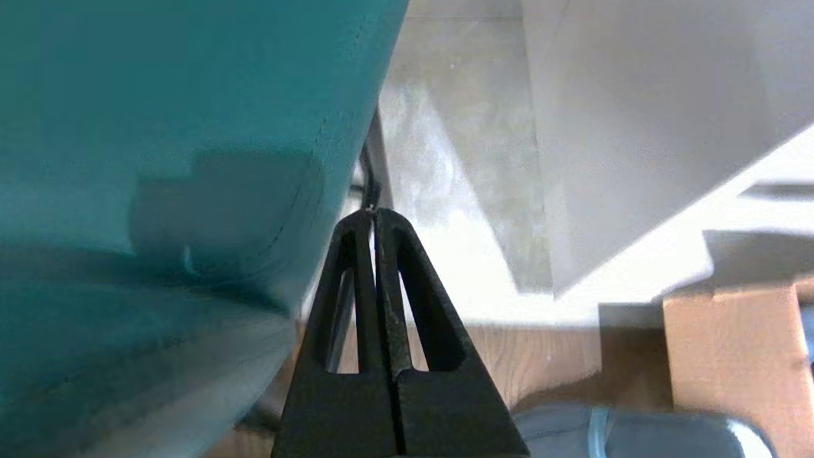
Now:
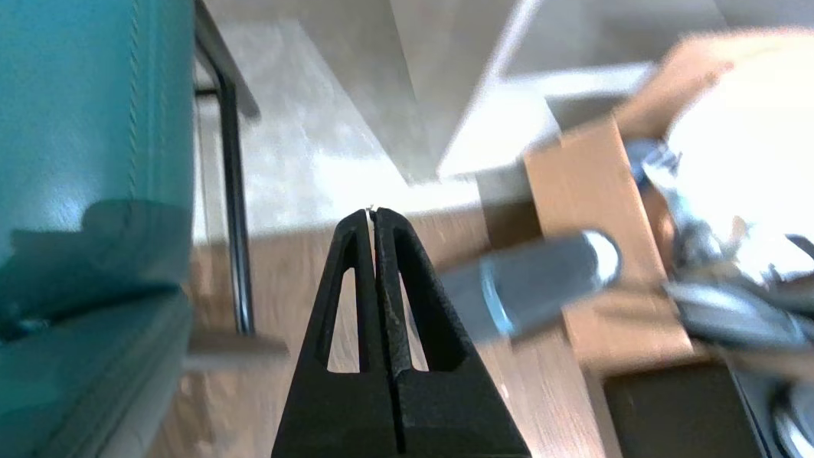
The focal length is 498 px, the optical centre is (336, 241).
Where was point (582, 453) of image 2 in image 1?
out of view
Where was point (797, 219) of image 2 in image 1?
out of view
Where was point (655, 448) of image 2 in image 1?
out of view
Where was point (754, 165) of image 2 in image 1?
out of view
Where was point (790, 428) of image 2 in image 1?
out of view
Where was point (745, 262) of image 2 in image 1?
out of view
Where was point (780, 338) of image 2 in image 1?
out of view
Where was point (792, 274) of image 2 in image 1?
out of view
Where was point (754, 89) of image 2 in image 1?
out of view
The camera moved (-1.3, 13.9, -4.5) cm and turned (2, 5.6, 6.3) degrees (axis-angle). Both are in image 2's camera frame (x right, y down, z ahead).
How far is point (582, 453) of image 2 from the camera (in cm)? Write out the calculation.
In image 1: out of view, so can't triangulate
Depth by eye ~ 66.6 cm
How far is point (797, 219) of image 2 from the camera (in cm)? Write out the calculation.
In image 1: out of view, so can't triangulate
Depth by eye ~ 52.3 cm
